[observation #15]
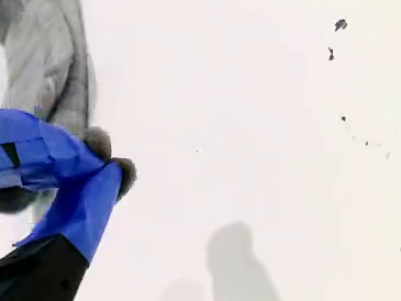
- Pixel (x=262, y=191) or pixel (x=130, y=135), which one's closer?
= pixel (x=262, y=191)
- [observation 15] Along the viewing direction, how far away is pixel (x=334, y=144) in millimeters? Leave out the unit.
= 130
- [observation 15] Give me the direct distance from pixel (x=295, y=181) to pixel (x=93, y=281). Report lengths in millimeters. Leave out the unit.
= 110
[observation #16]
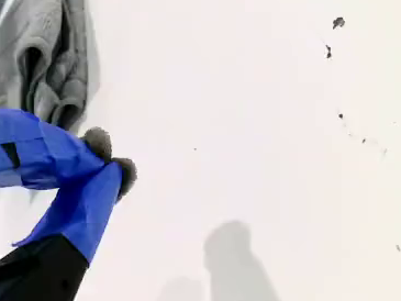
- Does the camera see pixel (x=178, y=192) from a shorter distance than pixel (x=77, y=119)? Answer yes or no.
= Yes
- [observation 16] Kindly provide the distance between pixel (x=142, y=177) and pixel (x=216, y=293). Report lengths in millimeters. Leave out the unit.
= 64
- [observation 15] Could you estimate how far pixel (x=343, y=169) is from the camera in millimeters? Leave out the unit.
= 126
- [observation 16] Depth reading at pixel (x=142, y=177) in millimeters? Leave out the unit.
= 199
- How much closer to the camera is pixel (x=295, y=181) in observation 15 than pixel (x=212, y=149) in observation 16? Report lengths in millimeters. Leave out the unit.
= 31
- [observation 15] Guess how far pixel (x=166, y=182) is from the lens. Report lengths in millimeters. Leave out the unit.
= 185
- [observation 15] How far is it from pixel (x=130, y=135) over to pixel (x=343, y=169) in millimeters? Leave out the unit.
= 113
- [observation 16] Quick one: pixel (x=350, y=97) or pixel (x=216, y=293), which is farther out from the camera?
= pixel (x=216, y=293)
